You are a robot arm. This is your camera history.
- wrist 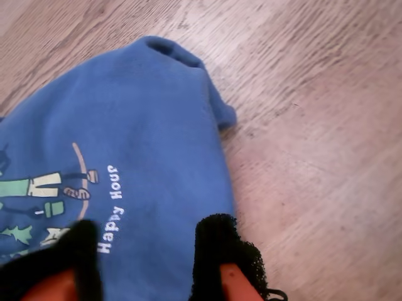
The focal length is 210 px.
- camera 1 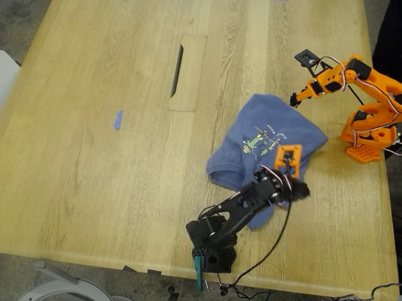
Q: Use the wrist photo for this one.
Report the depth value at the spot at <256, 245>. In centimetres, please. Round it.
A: 19
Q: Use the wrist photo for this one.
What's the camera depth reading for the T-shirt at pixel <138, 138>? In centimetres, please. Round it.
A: 17
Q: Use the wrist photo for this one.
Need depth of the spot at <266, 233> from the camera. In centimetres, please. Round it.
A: 19
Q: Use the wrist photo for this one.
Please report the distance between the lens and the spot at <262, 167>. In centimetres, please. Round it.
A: 19
